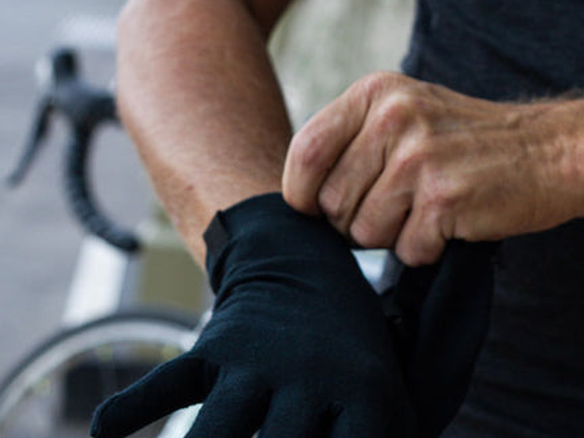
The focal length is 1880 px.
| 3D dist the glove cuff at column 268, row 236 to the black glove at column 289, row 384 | 12.4 cm |
